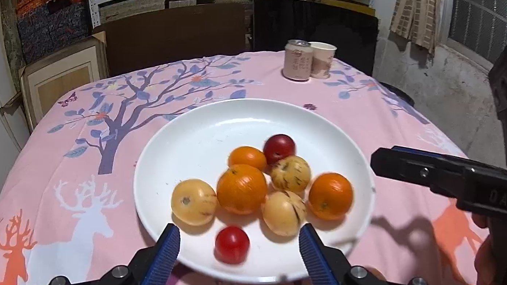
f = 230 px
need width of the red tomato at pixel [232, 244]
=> It's about 2.9 centimetres across.
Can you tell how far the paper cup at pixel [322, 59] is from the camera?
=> Estimated at 46.1 centimetres.
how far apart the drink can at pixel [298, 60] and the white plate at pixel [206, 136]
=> About 30.4 centimetres apart.
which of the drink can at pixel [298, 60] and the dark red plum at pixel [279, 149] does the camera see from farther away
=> My answer is the drink can.
